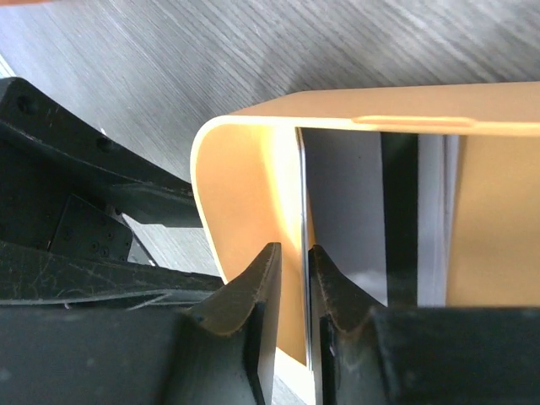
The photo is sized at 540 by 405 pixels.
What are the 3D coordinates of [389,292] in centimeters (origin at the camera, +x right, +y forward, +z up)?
(4.6, 13.7, -3.5)

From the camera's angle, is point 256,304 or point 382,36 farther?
point 382,36

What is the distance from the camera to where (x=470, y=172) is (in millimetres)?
99

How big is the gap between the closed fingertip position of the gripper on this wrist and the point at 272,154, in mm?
41

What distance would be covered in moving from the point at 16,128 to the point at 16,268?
5.3cm

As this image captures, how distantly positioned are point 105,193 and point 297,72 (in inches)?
4.36

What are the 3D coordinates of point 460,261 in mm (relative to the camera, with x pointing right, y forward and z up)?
(61, 113, -19)

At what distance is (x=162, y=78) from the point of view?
21.6 centimetres

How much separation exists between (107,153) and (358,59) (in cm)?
11.7

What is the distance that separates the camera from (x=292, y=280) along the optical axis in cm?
16.7

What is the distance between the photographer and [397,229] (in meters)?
0.124

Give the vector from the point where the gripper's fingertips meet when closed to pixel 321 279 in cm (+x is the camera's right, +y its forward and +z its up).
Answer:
(0.5, -4.8, -0.2)

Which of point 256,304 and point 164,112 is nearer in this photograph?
point 256,304

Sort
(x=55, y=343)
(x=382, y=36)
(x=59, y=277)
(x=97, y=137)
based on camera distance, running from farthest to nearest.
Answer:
(x=97, y=137) > (x=59, y=277) > (x=382, y=36) > (x=55, y=343)

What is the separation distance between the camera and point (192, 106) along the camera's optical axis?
204 millimetres

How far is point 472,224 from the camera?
0.345ft

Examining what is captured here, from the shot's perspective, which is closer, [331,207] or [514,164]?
[514,164]

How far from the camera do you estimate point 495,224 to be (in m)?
0.100

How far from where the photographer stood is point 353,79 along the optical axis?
0.122m

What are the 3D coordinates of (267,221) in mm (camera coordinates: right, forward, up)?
(-1, 166, -9)

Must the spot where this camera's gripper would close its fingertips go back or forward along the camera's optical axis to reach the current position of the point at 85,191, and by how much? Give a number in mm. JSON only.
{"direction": "forward", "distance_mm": 37}

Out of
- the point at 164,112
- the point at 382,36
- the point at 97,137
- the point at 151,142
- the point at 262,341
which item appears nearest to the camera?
the point at 262,341

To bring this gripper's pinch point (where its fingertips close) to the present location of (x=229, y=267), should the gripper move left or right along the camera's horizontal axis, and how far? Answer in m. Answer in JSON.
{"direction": "left", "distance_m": 0.027}

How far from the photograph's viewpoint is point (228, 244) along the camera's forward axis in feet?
0.518

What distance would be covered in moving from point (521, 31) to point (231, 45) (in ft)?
0.370

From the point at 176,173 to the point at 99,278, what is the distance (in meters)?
0.119
